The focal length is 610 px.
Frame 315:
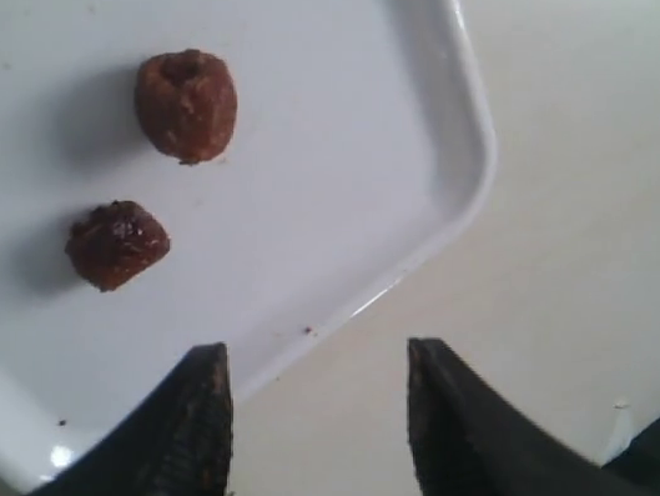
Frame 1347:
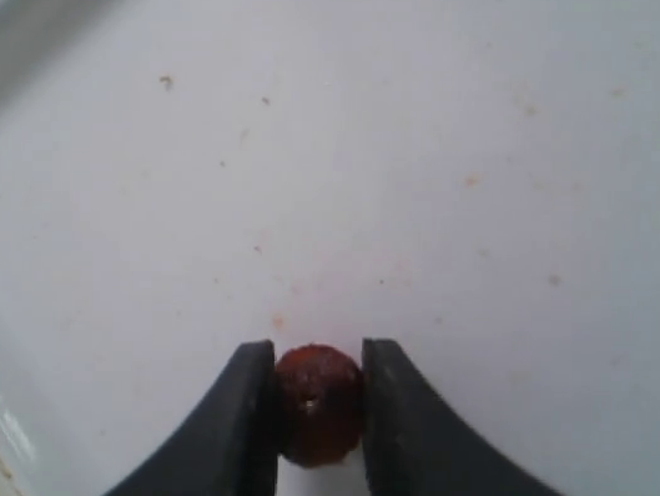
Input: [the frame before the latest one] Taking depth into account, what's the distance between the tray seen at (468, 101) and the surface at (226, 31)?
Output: 9.2 cm
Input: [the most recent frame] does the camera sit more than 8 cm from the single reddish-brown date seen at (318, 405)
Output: Yes
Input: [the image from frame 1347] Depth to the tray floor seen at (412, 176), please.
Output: 12.6 cm
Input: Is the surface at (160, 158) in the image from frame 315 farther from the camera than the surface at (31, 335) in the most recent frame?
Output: Yes
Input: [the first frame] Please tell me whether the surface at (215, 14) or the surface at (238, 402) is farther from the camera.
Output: The surface at (238, 402)
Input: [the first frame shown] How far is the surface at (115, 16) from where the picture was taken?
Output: 15.5 cm
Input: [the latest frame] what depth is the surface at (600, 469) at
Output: 12.4 cm
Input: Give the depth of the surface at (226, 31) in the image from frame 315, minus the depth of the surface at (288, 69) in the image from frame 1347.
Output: 4.0 cm
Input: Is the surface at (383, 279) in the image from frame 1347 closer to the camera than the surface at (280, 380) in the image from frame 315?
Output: Yes
